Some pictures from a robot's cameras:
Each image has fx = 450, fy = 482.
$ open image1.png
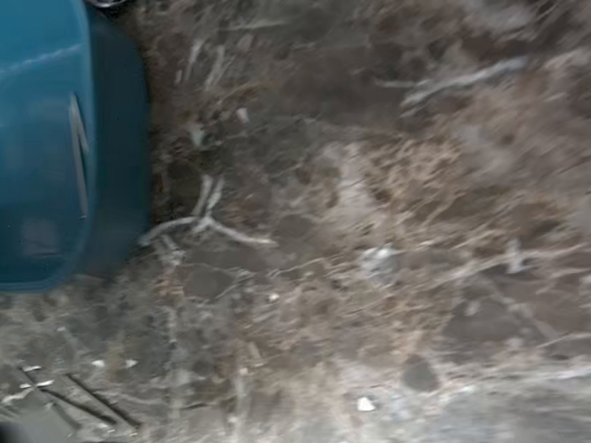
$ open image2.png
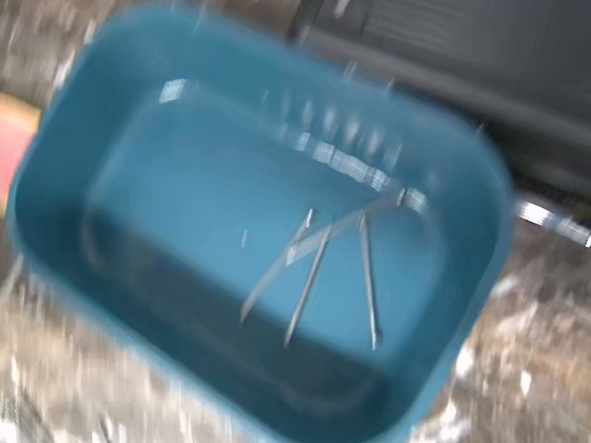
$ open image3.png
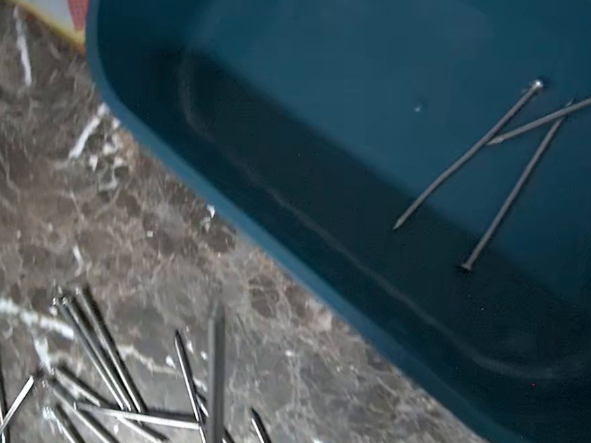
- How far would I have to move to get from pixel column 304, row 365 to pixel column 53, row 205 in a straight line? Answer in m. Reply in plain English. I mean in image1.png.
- Somewhere around 0.20 metres.
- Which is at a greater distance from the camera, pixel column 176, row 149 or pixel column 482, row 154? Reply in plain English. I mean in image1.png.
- Pixel column 176, row 149, it's more distant.
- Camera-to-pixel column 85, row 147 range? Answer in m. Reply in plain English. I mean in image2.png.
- 0.28 metres.
